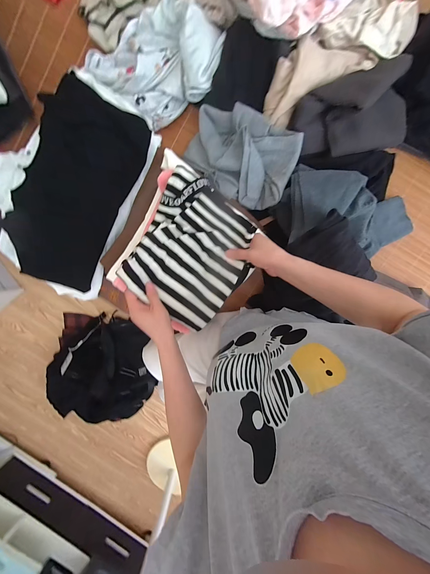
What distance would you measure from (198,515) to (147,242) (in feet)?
1.443

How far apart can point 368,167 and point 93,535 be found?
177.8 centimetres

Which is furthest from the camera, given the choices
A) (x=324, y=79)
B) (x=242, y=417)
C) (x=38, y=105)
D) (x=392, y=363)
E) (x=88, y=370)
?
(x=88, y=370)

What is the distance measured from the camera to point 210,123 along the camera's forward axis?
53.7 centimetres

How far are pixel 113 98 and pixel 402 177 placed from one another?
74.4 centimetres

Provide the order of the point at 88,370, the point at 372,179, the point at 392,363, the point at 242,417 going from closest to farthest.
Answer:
the point at 392,363 → the point at 242,417 → the point at 372,179 → the point at 88,370

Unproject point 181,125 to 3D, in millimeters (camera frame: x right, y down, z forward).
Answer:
(-88, -425, 586)

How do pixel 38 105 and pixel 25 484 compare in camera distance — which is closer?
pixel 38 105

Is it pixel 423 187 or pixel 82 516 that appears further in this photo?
pixel 82 516

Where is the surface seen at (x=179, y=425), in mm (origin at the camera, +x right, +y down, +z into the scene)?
(-64, 247, 397)

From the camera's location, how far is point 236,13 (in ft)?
1.504

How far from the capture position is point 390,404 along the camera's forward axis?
0.608ft

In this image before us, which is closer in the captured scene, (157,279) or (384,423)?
(384,423)

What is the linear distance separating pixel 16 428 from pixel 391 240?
1819 millimetres

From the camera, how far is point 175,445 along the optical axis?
38.7 centimetres

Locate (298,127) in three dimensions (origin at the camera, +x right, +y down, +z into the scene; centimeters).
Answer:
(19.0, -36.1, 50.3)

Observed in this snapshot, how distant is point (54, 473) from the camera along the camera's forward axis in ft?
3.695

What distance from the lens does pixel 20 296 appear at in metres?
1.159

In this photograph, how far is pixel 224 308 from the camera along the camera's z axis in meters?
0.647

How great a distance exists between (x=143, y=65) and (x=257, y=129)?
0.994ft

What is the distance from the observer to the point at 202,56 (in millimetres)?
479

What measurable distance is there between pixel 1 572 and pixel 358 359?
1.578m

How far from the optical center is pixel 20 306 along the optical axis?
1152 millimetres
